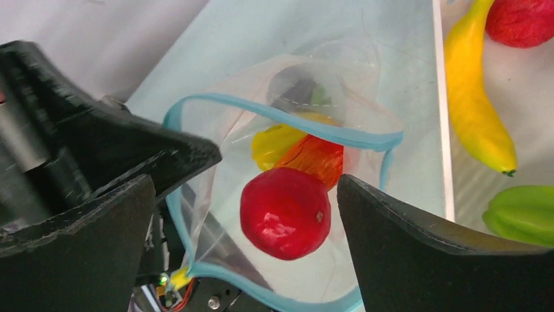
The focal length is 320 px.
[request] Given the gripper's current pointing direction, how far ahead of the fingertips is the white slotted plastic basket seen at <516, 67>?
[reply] 6.9 inches
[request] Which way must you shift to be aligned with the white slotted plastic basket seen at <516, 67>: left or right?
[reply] right
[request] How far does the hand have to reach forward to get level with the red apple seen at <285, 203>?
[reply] 1.5 inches
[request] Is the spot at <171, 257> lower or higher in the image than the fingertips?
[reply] lower
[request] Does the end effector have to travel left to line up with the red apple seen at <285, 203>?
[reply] no
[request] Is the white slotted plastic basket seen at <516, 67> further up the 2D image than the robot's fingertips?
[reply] yes
